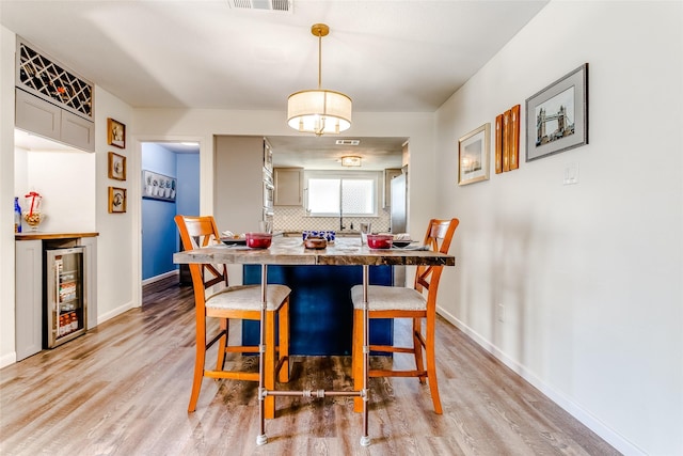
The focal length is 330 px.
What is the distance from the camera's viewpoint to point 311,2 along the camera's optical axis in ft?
6.68

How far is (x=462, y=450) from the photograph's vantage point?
1473 millimetres

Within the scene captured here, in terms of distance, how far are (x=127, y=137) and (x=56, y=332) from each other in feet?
7.43

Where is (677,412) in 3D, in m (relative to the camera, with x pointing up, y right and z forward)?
(-0.70, 1.28, 1.26)

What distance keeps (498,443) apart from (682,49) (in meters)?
1.77

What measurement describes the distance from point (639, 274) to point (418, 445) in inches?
47.8

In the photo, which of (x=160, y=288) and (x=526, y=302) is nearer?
(x=526, y=302)

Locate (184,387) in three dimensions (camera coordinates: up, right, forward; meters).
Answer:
(-0.97, -0.96, 2.02)

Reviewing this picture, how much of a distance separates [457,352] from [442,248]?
1.33 m

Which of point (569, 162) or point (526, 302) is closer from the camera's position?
point (569, 162)

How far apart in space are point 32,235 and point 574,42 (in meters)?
3.85

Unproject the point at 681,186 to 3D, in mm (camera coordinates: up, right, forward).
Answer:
(156, 1277, 1243)

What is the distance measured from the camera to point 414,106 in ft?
12.8

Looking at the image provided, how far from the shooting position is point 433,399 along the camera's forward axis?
1756 mm

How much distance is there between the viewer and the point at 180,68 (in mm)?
2943

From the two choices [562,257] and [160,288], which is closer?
[562,257]

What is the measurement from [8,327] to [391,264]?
9.12 feet

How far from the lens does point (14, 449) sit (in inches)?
57.4

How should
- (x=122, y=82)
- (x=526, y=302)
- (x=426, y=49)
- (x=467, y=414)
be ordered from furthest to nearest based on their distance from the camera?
1. (x=122, y=82)
2. (x=426, y=49)
3. (x=526, y=302)
4. (x=467, y=414)

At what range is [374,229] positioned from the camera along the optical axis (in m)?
6.86

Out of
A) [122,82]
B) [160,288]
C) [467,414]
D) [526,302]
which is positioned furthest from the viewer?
[160,288]

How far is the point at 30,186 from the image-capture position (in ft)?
10.3

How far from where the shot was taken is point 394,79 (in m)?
3.15
